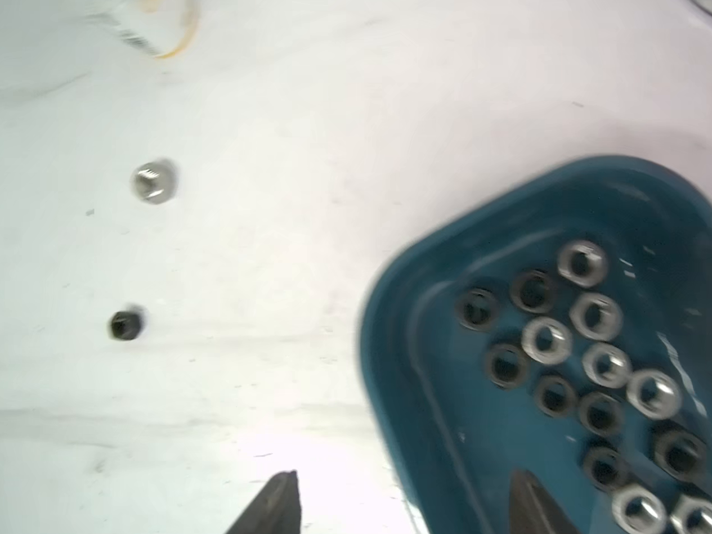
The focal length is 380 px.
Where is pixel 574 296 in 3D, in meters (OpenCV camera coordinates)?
(0.124, 0.016, 0.199)

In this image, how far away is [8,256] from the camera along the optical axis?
0.334 m

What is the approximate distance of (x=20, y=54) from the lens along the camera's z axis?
358mm

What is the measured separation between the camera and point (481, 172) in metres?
0.229

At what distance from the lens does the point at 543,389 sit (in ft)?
0.650

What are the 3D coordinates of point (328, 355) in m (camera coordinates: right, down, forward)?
(-0.016, 0.053, 0.245)

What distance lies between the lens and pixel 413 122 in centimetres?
24.6

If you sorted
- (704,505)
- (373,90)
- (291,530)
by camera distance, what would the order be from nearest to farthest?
(291,530) < (704,505) < (373,90)

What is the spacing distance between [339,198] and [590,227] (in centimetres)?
15.4

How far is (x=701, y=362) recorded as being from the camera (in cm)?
17.0

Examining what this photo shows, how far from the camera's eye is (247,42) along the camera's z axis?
11.52 inches

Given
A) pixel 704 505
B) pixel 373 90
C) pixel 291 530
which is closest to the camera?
pixel 291 530

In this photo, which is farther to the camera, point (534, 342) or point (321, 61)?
point (321, 61)

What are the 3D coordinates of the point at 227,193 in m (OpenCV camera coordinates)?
(-0.087, -0.048, 0.281)

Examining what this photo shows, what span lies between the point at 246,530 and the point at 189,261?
0.234m

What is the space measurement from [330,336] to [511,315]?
113mm

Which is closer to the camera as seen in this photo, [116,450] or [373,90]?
[373,90]

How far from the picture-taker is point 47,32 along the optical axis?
1.156 feet

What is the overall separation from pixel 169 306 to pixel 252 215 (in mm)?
83

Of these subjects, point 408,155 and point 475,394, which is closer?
point 475,394

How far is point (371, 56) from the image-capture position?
0.261 meters

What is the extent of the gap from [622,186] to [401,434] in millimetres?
145

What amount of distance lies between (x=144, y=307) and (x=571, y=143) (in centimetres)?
30.3
